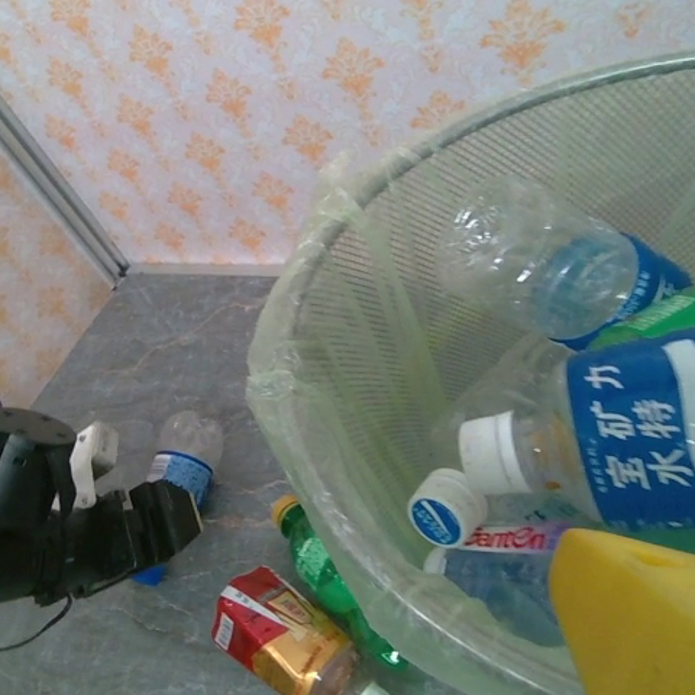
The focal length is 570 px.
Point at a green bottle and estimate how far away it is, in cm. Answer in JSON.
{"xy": [313, 563], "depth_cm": 40.3}
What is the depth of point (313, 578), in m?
0.40
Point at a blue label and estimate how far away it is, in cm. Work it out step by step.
Location: (645, 397)
Edges: (643, 340), (657, 528)
Apparent size = √((657 - 643)² + (528 - 340)²) = 189 px
True size ≈ 6.0 cm
Depth = focal length × true size / apparent size = 570 × 6.0 / 189 = 18.1 cm
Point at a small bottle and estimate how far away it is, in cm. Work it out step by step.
Location: (526, 257)
Edges: (528, 329), (591, 217)
Apparent size = √((591 - 528)² + (329 - 217)²) = 129 px
True size ≈ 6.1 cm
Depth = focal length × true size / apparent size = 570 × 6.1 / 129 = 27.0 cm
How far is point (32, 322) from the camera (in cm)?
84.1
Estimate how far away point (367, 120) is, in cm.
54.3
